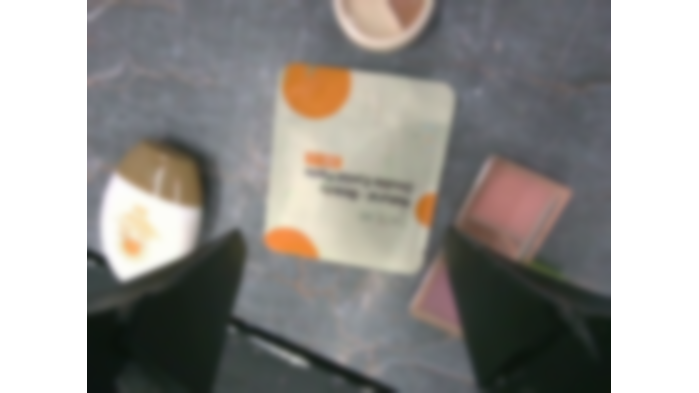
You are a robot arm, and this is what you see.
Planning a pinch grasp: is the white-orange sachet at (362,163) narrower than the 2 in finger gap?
no

